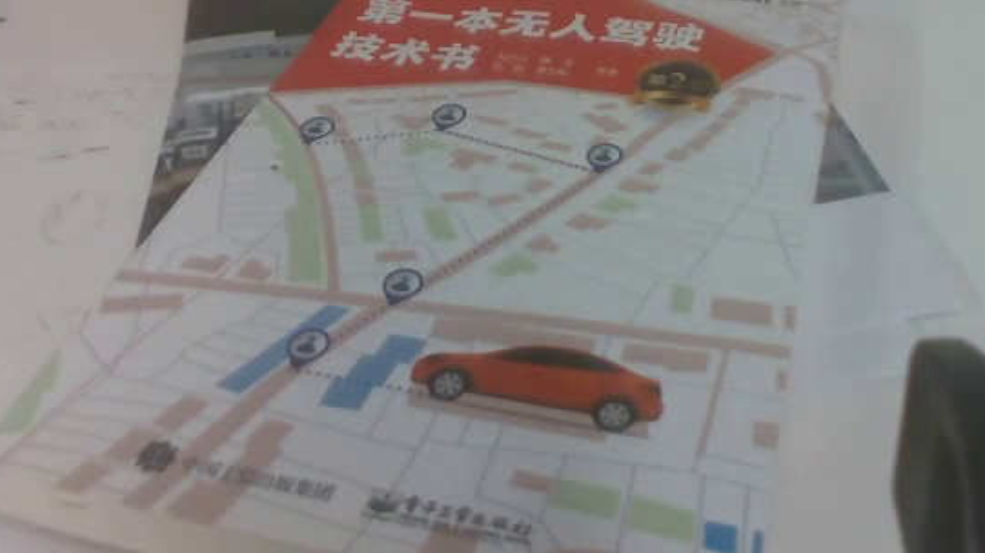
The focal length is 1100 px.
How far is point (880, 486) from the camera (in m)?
0.25
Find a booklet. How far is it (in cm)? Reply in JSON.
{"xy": [437, 366], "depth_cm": 27.1}
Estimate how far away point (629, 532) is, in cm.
23.7
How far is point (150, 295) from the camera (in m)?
0.29
